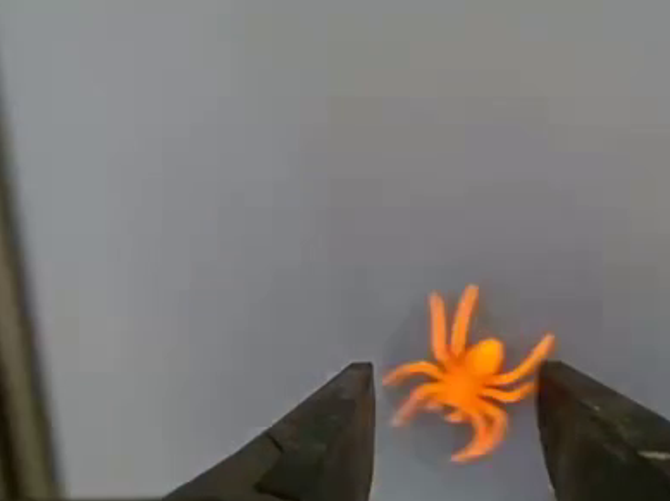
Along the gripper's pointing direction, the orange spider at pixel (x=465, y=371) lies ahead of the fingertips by 10 millimeters.
